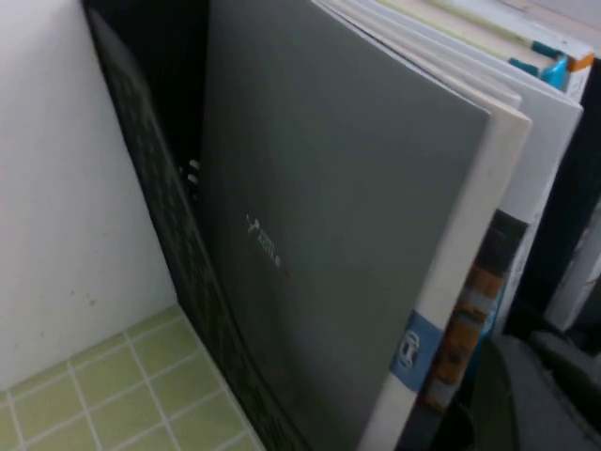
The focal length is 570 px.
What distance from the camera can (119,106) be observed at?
380mm

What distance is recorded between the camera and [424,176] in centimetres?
20.6

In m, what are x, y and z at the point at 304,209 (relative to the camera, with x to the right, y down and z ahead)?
(0.001, -0.011, 0.294)

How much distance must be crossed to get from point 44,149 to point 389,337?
277 millimetres

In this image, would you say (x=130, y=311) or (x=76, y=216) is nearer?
(x=76, y=216)

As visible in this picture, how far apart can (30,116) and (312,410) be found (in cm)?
26.1

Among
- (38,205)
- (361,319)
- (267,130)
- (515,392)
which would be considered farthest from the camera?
(38,205)

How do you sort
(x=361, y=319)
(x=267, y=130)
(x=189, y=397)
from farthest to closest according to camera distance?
(x=189, y=397)
(x=267, y=130)
(x=361, y=319)

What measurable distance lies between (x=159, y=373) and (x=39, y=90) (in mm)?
252

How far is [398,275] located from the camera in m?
0.233

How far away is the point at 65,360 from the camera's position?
0.505 metres

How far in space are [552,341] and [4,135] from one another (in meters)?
0.367

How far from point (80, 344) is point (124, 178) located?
0.164 m

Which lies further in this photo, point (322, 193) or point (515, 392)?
point (322, 193)

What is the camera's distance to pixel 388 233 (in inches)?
9.18

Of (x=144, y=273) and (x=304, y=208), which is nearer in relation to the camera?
(x=304, y=208)

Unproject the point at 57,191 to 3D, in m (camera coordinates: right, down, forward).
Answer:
(-0.176, -0.028, 0.414)

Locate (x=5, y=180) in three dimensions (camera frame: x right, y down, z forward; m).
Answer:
(-0.201, -0.034, 0.390)

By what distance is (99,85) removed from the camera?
15.30 inches

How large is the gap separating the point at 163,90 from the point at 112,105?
0.138 ft

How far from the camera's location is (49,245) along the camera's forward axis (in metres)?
0.434

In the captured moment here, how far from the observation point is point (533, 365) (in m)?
0.097

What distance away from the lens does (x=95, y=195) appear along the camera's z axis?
1.417 ft
